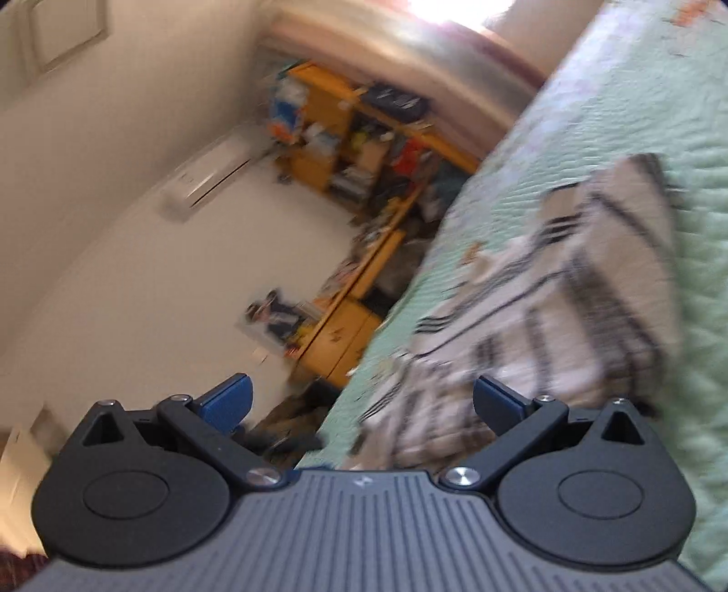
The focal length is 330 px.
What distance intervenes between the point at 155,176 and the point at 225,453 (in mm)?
2810

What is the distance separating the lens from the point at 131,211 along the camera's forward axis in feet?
7.053

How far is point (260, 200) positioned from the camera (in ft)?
8.368

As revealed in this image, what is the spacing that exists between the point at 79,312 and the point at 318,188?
2.098 m

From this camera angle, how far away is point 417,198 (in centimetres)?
225.7

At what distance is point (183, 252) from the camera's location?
2168 millimetres

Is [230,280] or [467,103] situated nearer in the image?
[467,103]

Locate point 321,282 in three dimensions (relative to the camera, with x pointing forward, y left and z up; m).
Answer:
(2.387, 0.303, 0.099)

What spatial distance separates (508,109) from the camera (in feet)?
5.702

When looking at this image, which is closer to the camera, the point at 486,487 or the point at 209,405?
the point at 486,487

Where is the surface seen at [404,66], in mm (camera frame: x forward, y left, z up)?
(1834, -256, 1491)

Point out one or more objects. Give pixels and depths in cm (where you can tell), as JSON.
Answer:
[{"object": "air conditioner", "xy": [214, 173], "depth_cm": 235.5}, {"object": "green bedspread", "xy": [660, 114]}, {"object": "desk", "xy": [360, 150], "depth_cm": 228.2}]

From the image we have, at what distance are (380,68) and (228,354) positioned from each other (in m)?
2.122

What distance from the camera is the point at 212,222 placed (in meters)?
2.336

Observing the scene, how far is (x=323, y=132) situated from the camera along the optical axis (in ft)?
7.402

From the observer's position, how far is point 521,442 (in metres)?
0.067

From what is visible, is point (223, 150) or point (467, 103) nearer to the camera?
point (467, 103)

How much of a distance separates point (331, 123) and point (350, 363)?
5.350 feet
